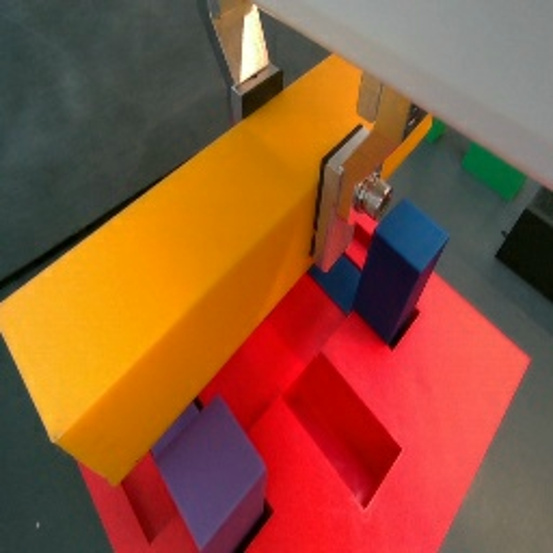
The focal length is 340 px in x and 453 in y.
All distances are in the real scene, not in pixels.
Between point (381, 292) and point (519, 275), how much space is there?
20.6 centimetres

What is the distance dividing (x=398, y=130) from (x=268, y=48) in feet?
1.196

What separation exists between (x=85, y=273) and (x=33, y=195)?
0.843ft

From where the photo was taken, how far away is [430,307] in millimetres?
228

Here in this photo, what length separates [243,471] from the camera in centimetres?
12.3

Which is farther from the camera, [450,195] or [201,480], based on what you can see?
[450,195]

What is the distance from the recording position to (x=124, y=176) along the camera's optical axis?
1.086ft

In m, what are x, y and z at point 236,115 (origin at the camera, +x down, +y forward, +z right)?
(-0.047, 0.129, -0.013)

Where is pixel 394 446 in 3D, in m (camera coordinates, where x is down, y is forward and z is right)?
(0.070, 0.188, 0.070)

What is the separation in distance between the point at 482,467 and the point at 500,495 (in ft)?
0.048

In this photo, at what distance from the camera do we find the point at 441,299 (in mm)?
231

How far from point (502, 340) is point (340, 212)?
0.552ft

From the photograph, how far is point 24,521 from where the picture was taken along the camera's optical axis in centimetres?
20.5

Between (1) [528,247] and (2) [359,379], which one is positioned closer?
(2) [359,379]

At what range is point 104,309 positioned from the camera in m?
0.089

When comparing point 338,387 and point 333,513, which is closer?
point 333,513

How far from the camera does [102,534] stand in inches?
7.97

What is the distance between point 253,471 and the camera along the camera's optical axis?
0.403ft

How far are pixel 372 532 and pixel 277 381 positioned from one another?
0.079m

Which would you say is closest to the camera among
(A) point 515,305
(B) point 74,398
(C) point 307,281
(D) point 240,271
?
(B) point 74,398

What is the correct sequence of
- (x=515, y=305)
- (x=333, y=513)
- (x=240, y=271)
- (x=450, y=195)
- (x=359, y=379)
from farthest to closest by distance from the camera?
(x=450, y=195), (x=515, y=305), (x=359, y=379), (x=333, y=513), (x=240, y=271)

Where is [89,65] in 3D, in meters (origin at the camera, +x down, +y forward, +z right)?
(-0.149, 0.311, -0.167)

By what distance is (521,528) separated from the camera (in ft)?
0.704
